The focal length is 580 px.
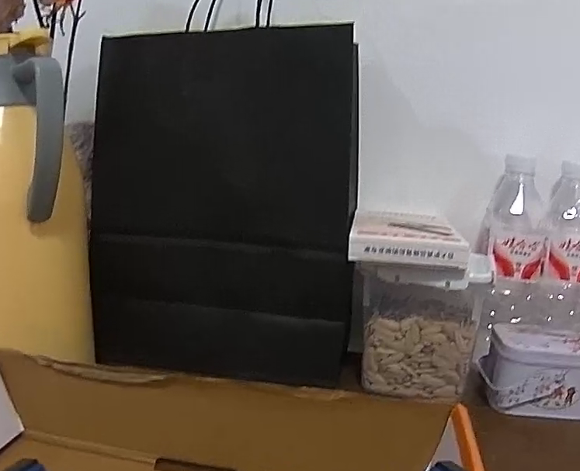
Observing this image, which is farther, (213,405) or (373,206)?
(373,206)

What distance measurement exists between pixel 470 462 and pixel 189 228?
1.142 ft

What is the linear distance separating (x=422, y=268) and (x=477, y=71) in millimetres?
243

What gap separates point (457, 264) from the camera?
1.460 feet

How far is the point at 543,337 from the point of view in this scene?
0.490 m

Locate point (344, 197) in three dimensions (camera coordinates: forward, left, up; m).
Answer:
(0.489, -0.046, 0.033)

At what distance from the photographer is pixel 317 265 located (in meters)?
0.503

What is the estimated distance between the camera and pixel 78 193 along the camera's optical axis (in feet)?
1.507

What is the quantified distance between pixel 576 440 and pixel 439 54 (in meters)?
0.394

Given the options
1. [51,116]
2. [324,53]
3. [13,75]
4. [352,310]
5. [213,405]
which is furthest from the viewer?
[352,310]

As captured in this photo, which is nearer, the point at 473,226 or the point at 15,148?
the point at 15,148

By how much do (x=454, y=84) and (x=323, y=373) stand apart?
1.064 feet

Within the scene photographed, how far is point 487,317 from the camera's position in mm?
538

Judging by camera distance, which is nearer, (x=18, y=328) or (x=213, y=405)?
(x=213, y=405)

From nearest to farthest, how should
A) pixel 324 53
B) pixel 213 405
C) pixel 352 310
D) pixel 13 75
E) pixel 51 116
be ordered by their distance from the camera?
1. pixel 213 405
2. pixel 51 116
3. pixel 13 75
4. pixel 324 53
5. pixel 352 310

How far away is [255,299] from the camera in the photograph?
52.0cm

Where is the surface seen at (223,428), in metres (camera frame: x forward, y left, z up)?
(0.350, 0.042, -0.122)

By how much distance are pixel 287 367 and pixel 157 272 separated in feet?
0.498

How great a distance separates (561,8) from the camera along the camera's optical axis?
1.771 ft

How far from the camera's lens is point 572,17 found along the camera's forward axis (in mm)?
538

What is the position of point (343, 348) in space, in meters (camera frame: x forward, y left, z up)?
(0.509, -0.048, -0.100)

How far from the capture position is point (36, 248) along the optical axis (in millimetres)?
418

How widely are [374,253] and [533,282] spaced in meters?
0.195
